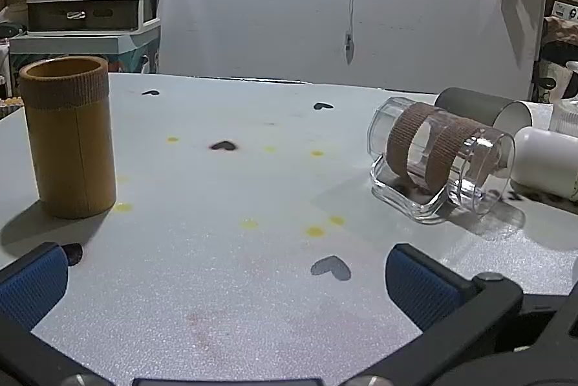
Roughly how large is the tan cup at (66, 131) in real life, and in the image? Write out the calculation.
Actual size ≈ 13.5 cm
Edges: (61, 57), (72, 218)
Size in pixels = √((72 - 61)² + (218 - 57)²) = 161 px
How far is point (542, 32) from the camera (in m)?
1.210
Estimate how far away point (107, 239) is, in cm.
35.3
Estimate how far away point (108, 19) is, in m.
1.162
